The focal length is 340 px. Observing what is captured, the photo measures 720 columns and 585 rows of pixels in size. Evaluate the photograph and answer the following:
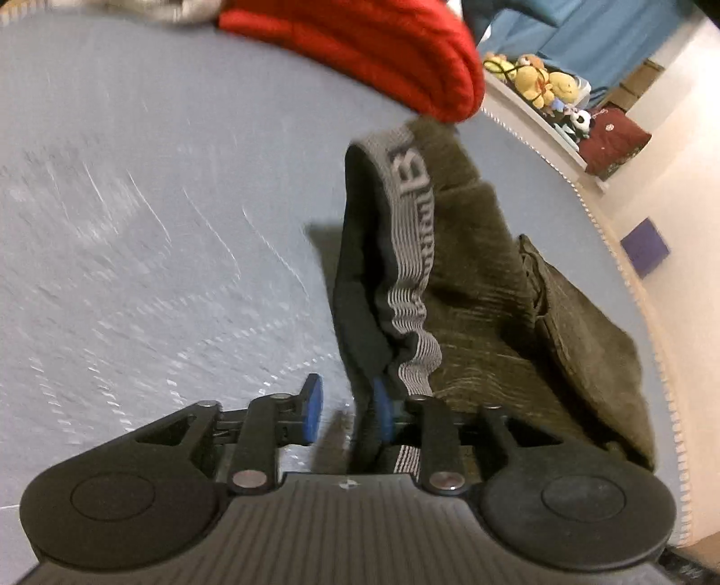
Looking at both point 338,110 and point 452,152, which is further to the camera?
point 338,110

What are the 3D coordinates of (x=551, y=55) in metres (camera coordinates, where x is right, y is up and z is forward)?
(1.127, 1.412, 1.274)

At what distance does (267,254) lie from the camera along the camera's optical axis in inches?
10.64

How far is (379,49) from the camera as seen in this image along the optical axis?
551 mm

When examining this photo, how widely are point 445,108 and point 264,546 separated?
807 millimetres

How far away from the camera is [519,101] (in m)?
1.071

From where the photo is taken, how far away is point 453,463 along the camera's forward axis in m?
0.067

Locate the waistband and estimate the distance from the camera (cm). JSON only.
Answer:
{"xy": [408, 271], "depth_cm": 26.1}

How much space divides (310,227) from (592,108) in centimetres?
193.9

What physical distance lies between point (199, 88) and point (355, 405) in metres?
0.443

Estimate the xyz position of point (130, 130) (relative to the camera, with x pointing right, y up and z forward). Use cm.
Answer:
(-23.7, 18.2, 26.3)

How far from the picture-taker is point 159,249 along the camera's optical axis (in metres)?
0.221

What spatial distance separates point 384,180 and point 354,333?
117 millimetres

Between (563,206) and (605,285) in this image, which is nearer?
(605,285)

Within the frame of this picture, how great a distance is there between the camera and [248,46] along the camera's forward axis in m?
0.513

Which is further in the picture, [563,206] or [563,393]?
[563,206]

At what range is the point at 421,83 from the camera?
611 mm

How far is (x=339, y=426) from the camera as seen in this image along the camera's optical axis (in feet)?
0.721
